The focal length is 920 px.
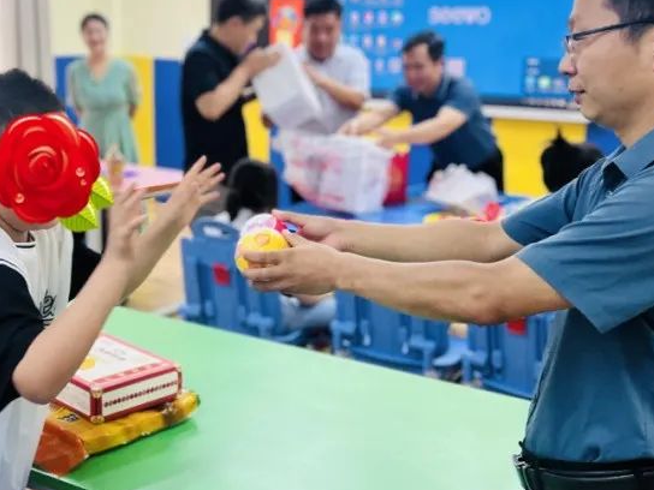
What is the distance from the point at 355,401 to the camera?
1758mm

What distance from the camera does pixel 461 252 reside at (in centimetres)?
153

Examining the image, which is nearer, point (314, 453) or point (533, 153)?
point (314, 453)

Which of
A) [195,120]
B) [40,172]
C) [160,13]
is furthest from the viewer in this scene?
[160,13]

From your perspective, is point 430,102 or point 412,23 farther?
point 412,23

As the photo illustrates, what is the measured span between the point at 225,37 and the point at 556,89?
7.90ft

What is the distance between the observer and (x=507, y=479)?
4.84 feet

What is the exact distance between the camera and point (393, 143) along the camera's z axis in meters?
3.72

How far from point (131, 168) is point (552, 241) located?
12.5 feet

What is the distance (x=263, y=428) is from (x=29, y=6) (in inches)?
225

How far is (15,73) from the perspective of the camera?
1281 millimetres

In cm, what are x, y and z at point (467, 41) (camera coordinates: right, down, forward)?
(85, -125, 573)

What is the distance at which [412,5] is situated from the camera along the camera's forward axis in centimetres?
587

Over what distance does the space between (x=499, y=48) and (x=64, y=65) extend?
11.3 ft

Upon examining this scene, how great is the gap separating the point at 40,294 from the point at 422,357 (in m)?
1.73

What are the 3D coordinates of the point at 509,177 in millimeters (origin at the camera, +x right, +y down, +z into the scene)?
(1098, -413, 5682)

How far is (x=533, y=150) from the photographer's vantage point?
18.4 ft

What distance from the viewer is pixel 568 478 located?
122 cm

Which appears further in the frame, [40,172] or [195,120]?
[195,120]

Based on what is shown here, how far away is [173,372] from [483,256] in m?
0.59

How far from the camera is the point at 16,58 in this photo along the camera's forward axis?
670 cm

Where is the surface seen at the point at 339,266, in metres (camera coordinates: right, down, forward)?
(0.02, 0.03, 1.26)

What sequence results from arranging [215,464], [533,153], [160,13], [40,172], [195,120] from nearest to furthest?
1. [40,172]
2. [215,464]
3. [195,120]
4. [533,153]
5. [160,13]
